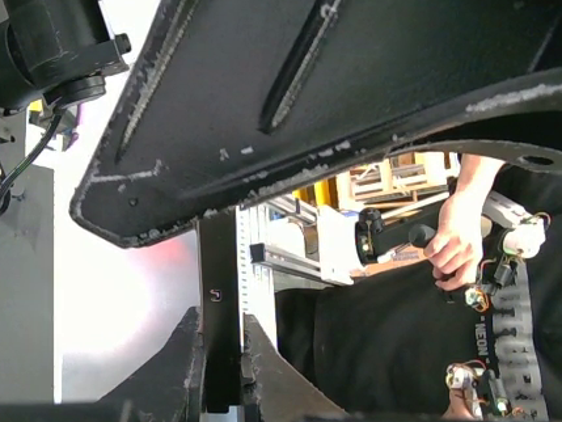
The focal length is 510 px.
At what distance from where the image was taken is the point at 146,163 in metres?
0.09

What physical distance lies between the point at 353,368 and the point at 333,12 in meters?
1.02

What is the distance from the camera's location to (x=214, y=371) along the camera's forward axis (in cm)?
10.8

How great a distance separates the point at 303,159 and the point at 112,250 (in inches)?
18.80

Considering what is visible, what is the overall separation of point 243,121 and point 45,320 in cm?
41.1

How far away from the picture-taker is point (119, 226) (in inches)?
3.38

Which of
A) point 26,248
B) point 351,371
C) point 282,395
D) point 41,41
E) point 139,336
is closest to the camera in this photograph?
point 282,395

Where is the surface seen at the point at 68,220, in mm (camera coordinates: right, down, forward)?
(-205, 9, 478)

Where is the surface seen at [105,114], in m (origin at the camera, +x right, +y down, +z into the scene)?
(-0.194, -0.106, 0.557)

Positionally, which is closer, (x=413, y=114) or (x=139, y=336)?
(x=413, y=114)

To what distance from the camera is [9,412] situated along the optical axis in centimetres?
3.1

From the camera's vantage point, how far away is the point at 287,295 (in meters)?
1.20

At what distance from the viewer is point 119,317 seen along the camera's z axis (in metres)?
0.52

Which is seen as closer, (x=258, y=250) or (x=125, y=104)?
(x=125, y=104)

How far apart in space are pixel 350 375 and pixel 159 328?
0.57m

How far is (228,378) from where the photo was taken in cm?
10.9

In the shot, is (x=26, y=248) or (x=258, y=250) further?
(x=258, y=250)

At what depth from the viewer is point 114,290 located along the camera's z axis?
1.708ft

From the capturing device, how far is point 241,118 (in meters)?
0.09

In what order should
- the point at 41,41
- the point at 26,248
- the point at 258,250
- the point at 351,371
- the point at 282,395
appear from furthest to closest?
the point at 351,371
the point at 258,250
the point at 26,248
the point at 41,41
the point at 282,395

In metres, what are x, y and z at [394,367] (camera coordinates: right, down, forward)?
(0.217, 0.300, 0.979)

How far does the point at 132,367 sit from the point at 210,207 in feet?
1.61

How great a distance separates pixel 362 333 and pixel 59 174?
746 millimetres
